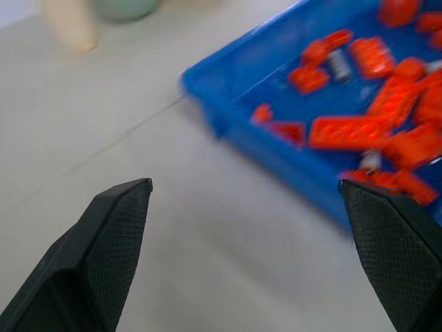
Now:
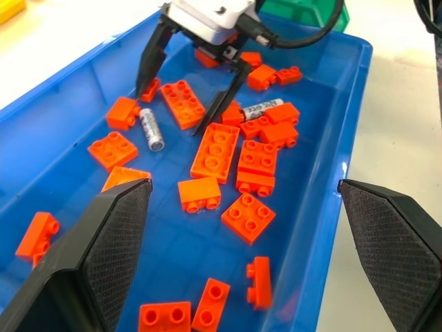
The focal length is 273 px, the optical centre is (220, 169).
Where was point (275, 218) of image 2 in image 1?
out of view
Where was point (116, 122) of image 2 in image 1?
[309, 59]
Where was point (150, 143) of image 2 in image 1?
[339, 76]
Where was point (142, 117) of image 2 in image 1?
[331, 58]
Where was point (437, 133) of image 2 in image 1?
out of view
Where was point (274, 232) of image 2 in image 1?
out of view
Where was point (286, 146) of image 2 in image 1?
out of view
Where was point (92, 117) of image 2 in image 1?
[291, 52]
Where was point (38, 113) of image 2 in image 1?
[267, 37]
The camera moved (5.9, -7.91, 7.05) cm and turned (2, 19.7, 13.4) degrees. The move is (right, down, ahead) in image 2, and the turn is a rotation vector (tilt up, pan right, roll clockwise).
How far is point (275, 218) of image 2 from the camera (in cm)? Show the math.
Match in image 1: out of view, so can't triangulate
Depth ≈ 21.1 cm
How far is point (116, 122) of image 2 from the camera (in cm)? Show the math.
Match in image 1: (309, 59)
Lens distortion: small
With the camera's turn undone = (309, 59) rotated by (-2, -19.7, -13.4) degrees = (187, 67)
Shift in x = 187 - 116 = 71 px
Pixels from centre = 187 - 220 = -33 px
Depth = (focal length × move right - pixels from centre × move ahead) / shift = (273 × 5.9 - (-33) × 7.05) / 71 = (1610.7 - (-232.65)) / 71 = 1843.35 / 71 = 26.0 cm
